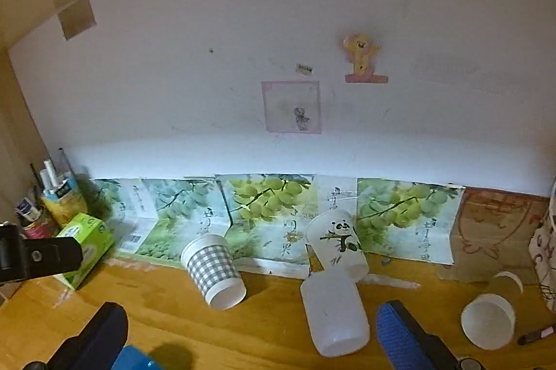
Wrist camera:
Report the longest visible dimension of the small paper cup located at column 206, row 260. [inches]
Approximately 3.9 in.

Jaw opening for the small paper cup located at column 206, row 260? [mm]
I'd estimate 54 mm.

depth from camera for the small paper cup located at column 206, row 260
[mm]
Looks like 374 mm.

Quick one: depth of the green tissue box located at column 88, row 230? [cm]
The green tissue box located at column 88, row 230 sits about 47.2 cm away.

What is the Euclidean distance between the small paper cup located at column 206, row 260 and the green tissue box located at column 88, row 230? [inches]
My estimate is 9.9 in.

